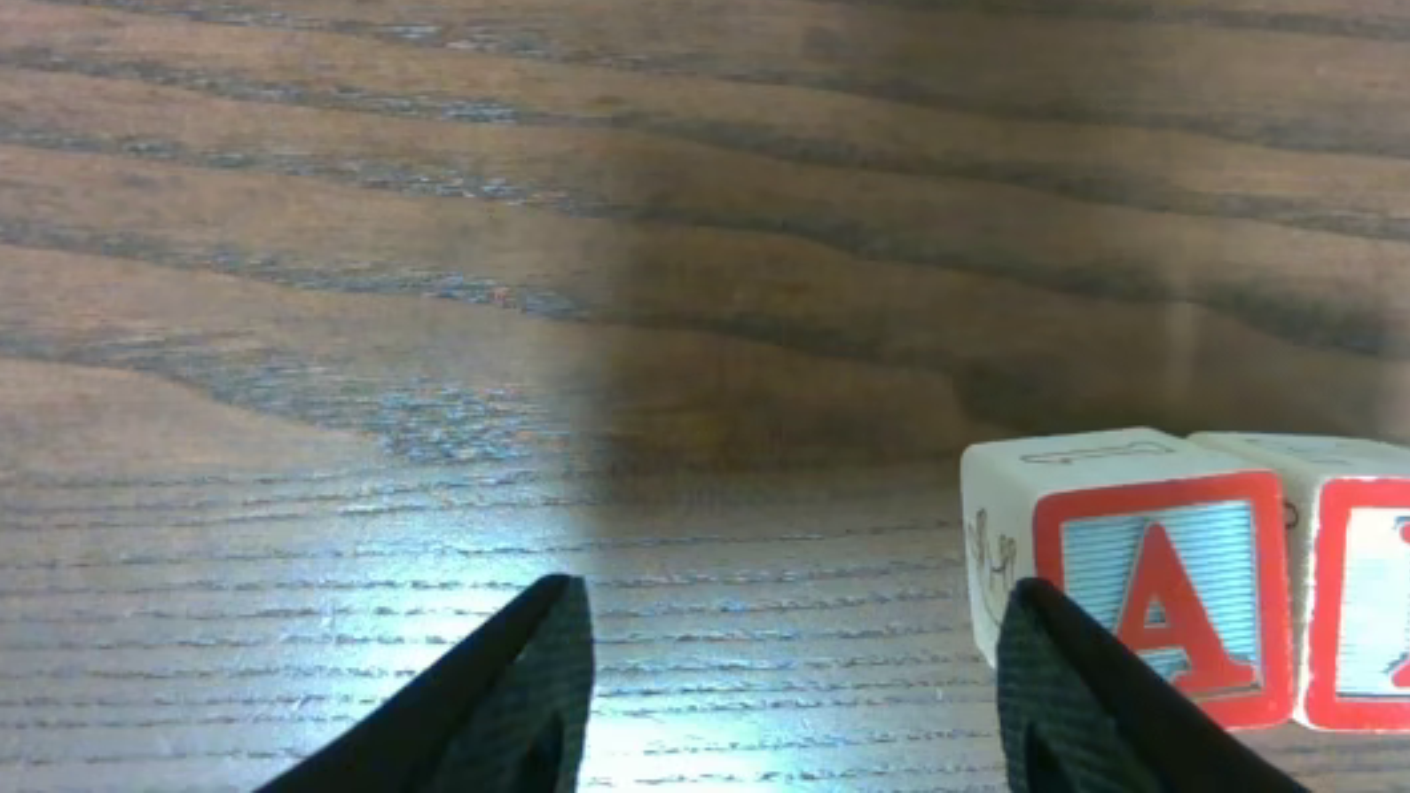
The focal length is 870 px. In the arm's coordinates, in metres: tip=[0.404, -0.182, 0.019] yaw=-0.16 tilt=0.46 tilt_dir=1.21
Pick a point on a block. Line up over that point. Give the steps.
Block: pixel (1129, 514)
Where the gripper would land: (762, 549)
Error right in the image ~ 0.039 m
Error up in the image ~ 0.011 m
Image right, in the arm's axes = (cos(yaw), sin(yaw)) = (cos(-0.16), sin(-0.16)) = (0.987, -0.159)
Image up, in the arm's axes = (-sin(yaw), cos(yaw)) = (0.159, 0.987)
Move = error right * image right + error up * image up = 0.039 * (0.987, -0.159) + 0.011 * (0.159, 0.987) = (0.040, 0.005) m
New position = tip + move = (0.404, -0.182) + (0.040, 0.005) = (0.444, -0.177) m
Length of the move = sqrt(0.040**2 + 0.005**2) = 0.040 m
Lined up before moving (within 0.02 m)? 0.040 >= 0.02, so no
